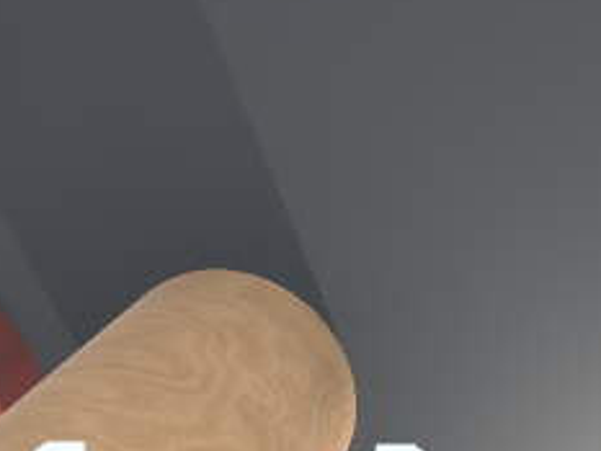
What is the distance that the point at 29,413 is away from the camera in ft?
0.539

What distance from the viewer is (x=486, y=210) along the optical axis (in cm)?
21.0

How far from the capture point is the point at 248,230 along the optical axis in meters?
0.222

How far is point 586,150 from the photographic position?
20.2 cm

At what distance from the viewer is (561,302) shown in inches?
8.29

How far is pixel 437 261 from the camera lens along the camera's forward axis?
0.215 m

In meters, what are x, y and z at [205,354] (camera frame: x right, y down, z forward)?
(-0.015, 0.021, 0.188)

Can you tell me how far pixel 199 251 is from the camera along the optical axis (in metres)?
0.226

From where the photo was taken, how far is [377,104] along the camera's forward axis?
0.210m

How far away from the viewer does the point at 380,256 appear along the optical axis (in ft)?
0.712
